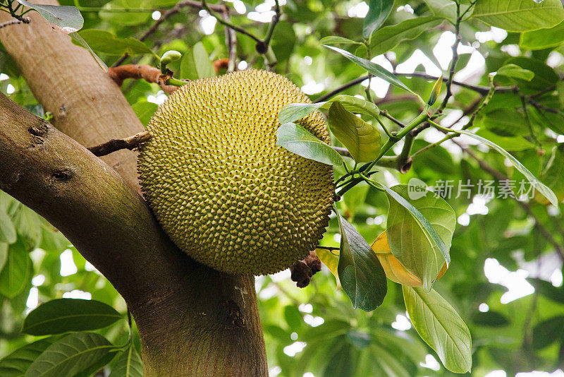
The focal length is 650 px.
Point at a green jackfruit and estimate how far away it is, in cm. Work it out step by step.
Location: (235, 174)
Edge pixels: (189, 82), (283, 269)
Size in pixels = sqrt((283 - 189)**2 + (269 - 82)**2) = 209 px
Real size ~ 27.6 cm
Distance from the camera = focal length * real size / size in pixels = 650 * 27.6 / 209 = 85.8 cm
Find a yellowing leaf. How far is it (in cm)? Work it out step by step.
Location: (395, 264)
Edge pixels: (371, 246), (421, 283)
Size in pixels = sqrt((421 - 371)**2 + (283 - 246)**2) = 62 px
Real size ~ 9.1 cm
Distance from the camera = focal length * real size / size in pixels = 650 * 9.1 / 62 = 95.4 cm
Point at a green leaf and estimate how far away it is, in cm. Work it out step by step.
Location: (517, 165)
Edge pixels: (449, 128), (558, 200)
Size in pixels = sqrt((558 - 449)**2 + (200 - 128)**2) = 131 px
Real size ~ 16.2 cm
Distance from the camera = focal length * real size / size in pixels = 650 * 16.2 / 131 = 80.4 cm
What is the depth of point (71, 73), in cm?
107.6
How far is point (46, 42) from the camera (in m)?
1.114
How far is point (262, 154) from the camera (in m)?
0.855
